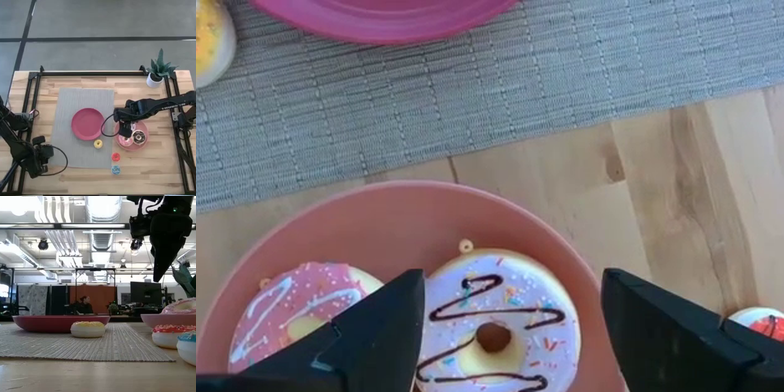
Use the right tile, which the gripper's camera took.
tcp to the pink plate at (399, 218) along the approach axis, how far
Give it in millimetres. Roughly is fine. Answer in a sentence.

To be level with the pink plate at (399, 218), the gripper must still advance 86mm.

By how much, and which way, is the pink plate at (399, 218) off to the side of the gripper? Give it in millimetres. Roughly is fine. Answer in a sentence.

The sideways correction needed to align the end effector with the pink plate at (399, 218) is 50mm left.

